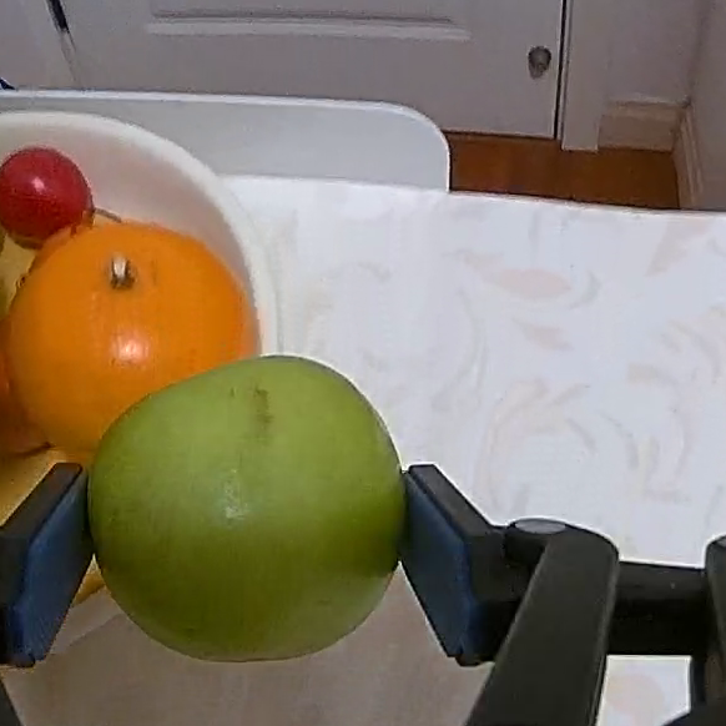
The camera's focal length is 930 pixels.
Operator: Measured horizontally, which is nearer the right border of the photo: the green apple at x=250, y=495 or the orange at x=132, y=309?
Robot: the green apple
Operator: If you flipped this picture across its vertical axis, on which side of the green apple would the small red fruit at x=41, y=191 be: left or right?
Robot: right
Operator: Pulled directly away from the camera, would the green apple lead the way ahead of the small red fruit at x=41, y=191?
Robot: no
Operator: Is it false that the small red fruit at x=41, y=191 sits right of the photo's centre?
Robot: yes
